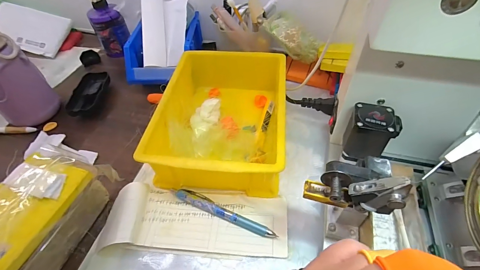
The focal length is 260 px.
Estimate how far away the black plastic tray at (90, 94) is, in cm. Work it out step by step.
Edges: (104, 71), (73, 116)
Physical size parallel to the image plane ≈ 10.3 cm
Size in the image = √((104 − 73)² + (116 − 71)²) = 55 px
Depth = focal length × physical size ÷ size in the image = 260 × 10.3 ÷ 55 = 48.7 cm
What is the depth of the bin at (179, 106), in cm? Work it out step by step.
Edges: (133, 154), (286, 154)
Physical size parallel to the image plane ≈ 23.2 cm
Size in the image = 286 − 133 = 153 px
Depth = focal length × physical size ÷ size in the image = 260 × 23.2 ÷ 153 = 39.4 cm
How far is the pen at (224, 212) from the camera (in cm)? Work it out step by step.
Edges: (173, 190), (278, 236)
Physical size parallel to the image plane ≈ 14.3 cm
Size in the image = √((278 − 173)² + (236 − 190)²) = 115 px
Depth = focal length × physical size ÷ size in the image = 260 × 14.3 ÷ 115 = 32.3 cm
